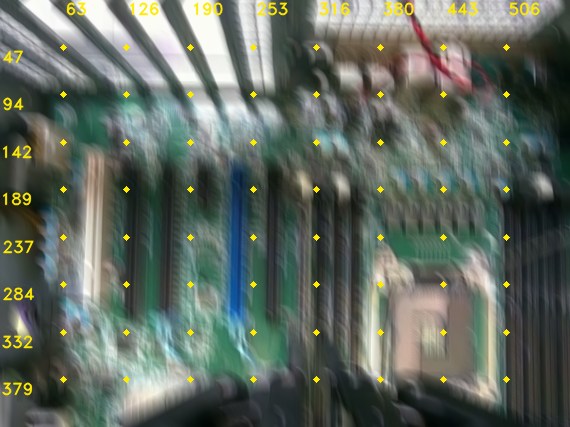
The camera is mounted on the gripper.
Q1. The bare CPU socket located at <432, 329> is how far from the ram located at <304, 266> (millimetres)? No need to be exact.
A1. 86 mm

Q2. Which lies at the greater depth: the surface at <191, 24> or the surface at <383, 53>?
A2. The surface at <383, 53>

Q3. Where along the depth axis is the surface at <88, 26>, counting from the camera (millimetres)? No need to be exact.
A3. 145 mm

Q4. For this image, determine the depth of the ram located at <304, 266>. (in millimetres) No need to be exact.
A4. 211 mm

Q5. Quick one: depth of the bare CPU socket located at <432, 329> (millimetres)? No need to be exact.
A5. 210 mm

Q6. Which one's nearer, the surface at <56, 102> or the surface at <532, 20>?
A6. The surface at <532, 20>

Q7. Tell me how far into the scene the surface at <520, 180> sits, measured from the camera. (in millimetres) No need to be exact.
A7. 211 mm

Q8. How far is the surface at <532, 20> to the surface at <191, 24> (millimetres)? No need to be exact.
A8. 163 mm

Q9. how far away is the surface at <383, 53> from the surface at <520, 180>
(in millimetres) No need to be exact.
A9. 113 mm

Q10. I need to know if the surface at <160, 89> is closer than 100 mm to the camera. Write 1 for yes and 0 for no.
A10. 0

